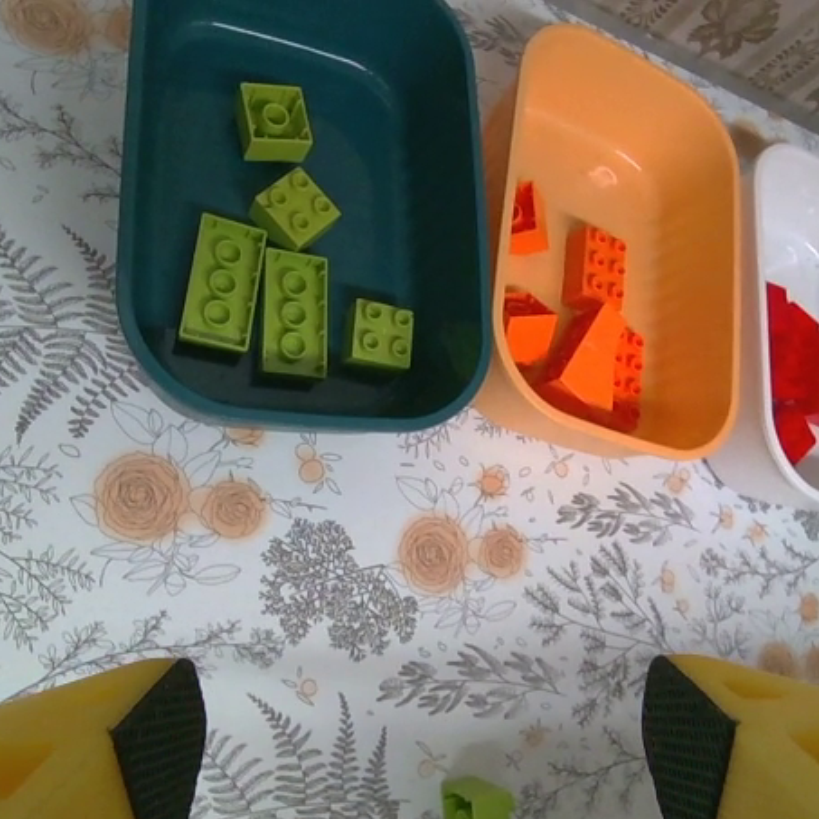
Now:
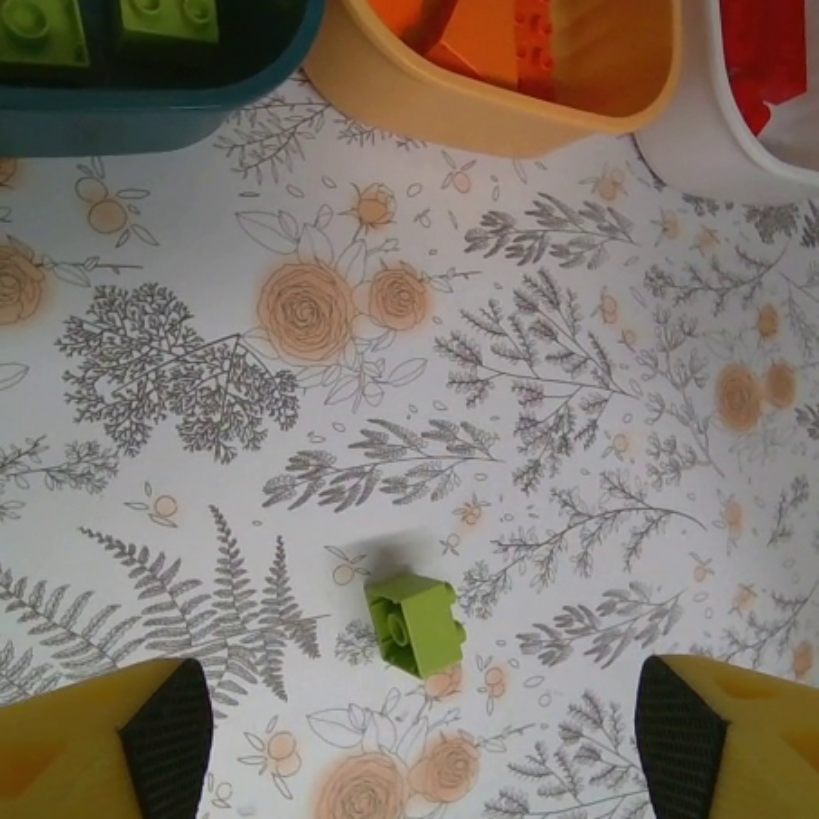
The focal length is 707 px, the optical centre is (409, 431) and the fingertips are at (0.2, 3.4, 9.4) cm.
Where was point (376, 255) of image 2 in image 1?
[490, 518]
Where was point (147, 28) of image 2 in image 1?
[365, 356]
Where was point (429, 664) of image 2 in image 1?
out of view
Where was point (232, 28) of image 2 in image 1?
[420, 360]
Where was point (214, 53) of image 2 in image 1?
[404, 374]
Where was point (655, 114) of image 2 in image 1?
[711, 449]
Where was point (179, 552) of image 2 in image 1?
[311, 725]
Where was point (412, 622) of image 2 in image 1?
out of view
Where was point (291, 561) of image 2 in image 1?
[390, 749]
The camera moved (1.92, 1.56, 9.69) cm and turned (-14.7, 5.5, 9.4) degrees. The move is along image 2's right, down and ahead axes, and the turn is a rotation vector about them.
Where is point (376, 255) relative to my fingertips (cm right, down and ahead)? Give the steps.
Match in image 1: (490, 518)
Lens distortion: small
Corrected for the turn = (490, 518) rotated by (14.7, -5.5, -9.4) degrees = (420, 327)
Parallax in y = 327 − 255 = 72 px
Pixels from centre = 327 − 431 = -104 px
Depth = (focal length × move down − pixels from centre × move ahead) / parallax = (707 × 1.56 − (-104) × 9.69) / 72 = (1102.92 − (-1007.76)) / 72 = 2110.68 / 72 = 29.3 cm
Right of the camera = (x − centre x) × depth / focal length = (376 − 409) × 29.3 / 707 = -1.4 cm
Down from the camera = (y − centre y) × depth / focal length = (255 − 431) × 29.3 / 707 = -7.3 cm
From the fingertips = (right, down, depth) − fingertips = (-1.4, -7.3, 29.3) − (0.2, 3.4, 9.4) = (-1.6, -10.7, 19.9) cm
Between the fingers? no
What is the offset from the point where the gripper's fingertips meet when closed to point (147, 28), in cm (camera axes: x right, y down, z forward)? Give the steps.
Match in image 1: (365, 356)
Lens distortion: small
Corrected for the turn = (365, 356) rotated by (14.7, -5.5, -9.4) degrees = (263, 177)
Parallax in y = 177 − 28 = 149 px
Pixels from centre = 177 − 431 = -254 px
Depth = (focal length × move down − pixels from centre × move ahead) / parallax = (707 × 1.56 − (-254) × 9.69) / 149 = (1102.92 − (-2461.26)) / 149 = 3564.18 / 149 = 23.9 cm
Right of the camera ≈ -9.0 cm
Down from the camera ≈ -13.8 cm
From the fingertips = (right, down, depth) − fingertips = (-9.0, -13.8, 23.9) − (0.2, 3.4, 9.4) = (-9.2, -17.2, 14.5) cm
Between the fingers? no
